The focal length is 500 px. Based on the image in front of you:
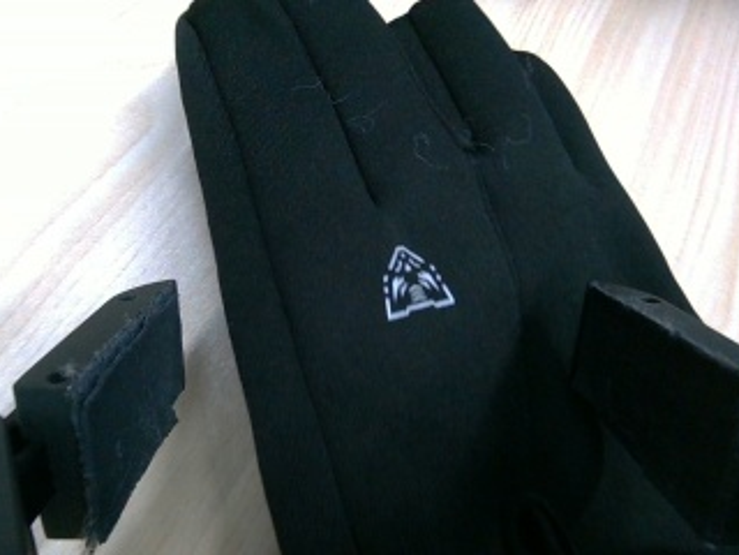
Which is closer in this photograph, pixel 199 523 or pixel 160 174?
pixel 199 523

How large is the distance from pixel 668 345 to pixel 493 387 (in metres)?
0.028

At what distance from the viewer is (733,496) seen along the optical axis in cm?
6.7

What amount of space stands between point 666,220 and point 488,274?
98 mm

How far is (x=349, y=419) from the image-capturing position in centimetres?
8.3

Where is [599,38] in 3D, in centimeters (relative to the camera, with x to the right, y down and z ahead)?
(8.4, -8.8, 18.9)

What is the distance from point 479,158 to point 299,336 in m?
0.053

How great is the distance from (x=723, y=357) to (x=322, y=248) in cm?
6.1

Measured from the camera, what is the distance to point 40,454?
0.185 feet

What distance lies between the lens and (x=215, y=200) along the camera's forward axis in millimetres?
96

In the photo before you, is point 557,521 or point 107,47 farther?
point 107,47

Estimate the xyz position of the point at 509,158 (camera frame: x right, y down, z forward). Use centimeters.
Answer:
(2.9, -2.5, 10.6)

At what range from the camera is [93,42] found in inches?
5.16

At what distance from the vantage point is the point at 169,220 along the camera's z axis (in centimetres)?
11.9

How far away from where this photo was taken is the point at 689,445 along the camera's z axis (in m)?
0.072

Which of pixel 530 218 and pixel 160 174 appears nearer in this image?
pixel 530 218

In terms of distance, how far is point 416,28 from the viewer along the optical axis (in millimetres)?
127

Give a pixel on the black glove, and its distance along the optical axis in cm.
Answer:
(400, 232), 9.3 cm
